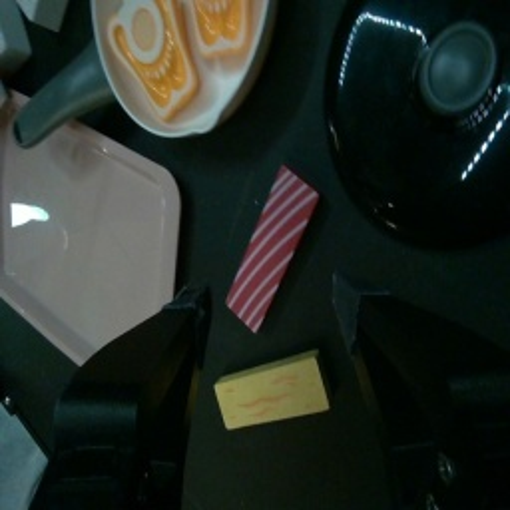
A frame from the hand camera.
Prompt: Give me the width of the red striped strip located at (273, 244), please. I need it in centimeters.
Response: 2.6 cm

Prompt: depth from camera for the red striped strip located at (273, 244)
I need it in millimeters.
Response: 174 mm

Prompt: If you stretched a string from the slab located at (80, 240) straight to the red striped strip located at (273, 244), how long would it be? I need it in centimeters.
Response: 17.6 cm

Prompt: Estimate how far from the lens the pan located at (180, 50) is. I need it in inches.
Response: 6.7 in

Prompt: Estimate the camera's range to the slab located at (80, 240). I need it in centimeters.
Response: 25.7 cm

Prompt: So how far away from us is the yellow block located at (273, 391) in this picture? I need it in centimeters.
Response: 18.5 cm

